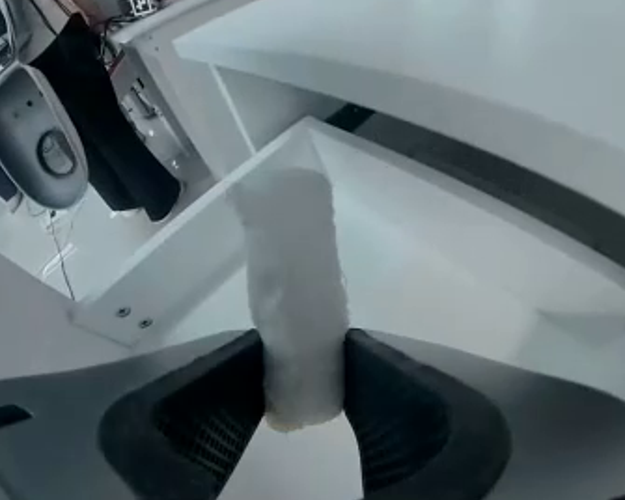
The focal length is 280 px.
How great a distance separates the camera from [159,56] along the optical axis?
530mm

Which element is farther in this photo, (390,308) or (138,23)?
(138,23)

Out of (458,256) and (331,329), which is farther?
(458,256)

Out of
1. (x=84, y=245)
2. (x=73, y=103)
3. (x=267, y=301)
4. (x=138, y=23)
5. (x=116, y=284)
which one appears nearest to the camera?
(x=267, y=301)

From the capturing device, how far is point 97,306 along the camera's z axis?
8.33 inches

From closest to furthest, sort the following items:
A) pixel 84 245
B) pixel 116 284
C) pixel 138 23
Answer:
1. pixel 116 284
2. pixel 138 23
3. pixel 84 245

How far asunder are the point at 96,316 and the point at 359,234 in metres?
0.249

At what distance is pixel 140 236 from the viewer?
1.152 meters

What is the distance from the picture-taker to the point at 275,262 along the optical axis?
0.104 meters

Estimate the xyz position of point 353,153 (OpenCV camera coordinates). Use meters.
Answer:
(0.035, -0.079, 0.222)

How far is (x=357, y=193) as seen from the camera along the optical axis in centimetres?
26.0

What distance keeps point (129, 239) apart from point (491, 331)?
1.366m

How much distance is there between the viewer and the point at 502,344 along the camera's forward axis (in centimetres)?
18.7

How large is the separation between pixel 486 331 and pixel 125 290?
0.951ft

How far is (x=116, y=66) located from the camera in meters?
0.994

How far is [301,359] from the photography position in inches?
4.17

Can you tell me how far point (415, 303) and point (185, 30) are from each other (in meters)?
0.760

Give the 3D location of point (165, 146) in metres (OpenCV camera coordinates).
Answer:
(-0.873, -0.580, 1.451)

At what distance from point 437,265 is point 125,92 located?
155.9 cm

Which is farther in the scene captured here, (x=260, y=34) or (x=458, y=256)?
(x=458, y=256)

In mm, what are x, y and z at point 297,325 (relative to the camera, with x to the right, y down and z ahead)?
(-5, 28, 105)

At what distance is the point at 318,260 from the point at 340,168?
168mm

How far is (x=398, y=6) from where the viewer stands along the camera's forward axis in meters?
0.108
